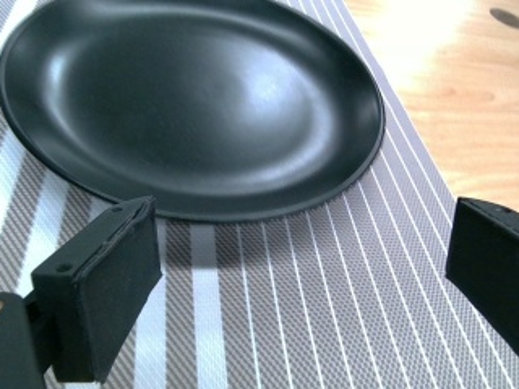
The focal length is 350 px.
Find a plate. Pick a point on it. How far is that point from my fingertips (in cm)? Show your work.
Where the fingertips would meet: at (302, 218), depth ≈ 11.4 cm
Plate: at (188, 104), depth ≈ 21.4 cm
Forward = object depth - fingertip depth = 21.4 - 11.4 = 10.0 cm
Right of the fingertips ≈ -6.0 cm
Down from the fingertips ≈ -6.2 cm
Straight-line distance = √(forward² + right² + down²) = √(10.0² + (-6.0)² + (-6.2)²) = 13.2 cm
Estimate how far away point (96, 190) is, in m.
0.145
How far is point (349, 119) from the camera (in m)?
0.223
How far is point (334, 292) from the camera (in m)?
0.166
